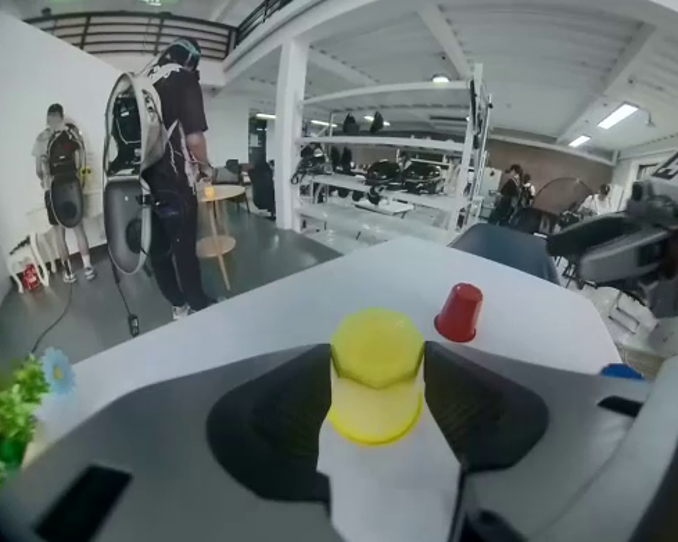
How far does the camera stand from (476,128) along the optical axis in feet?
3.151

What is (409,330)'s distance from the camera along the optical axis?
0.102 m

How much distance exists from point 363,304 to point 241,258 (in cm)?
202.5

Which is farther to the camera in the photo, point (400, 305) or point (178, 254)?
point (178, 254)

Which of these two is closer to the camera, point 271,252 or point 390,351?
point 390,351

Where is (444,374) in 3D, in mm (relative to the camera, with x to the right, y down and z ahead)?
(44, 47, 82)

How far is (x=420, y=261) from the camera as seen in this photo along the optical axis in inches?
21.24

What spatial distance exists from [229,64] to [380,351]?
4.867 m

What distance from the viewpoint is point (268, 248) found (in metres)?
2.359

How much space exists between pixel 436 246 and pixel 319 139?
73.01 inches

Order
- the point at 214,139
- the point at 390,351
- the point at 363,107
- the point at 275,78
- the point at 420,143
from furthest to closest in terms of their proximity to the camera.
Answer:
the point at 214,139, the point at 275,78, the point at 363,107, the point at 420,143, the point at 390,351

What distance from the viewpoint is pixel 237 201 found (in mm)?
3922

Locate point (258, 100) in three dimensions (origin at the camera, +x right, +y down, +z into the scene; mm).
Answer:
(-2142, -4043, 4097)

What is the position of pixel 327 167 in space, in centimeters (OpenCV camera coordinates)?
(-16.1, -124.1, 235.0)

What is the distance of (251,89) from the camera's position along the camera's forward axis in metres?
3.559

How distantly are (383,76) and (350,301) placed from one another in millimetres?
4401

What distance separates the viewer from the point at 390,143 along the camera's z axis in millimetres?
1393

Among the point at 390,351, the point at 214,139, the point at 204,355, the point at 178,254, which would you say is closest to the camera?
the point at 390,351

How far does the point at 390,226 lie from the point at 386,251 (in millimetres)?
1571

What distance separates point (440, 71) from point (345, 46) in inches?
61.26

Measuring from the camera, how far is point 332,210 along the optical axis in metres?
2.592

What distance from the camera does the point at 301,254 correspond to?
2.271m

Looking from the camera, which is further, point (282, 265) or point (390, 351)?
point (282, 265)
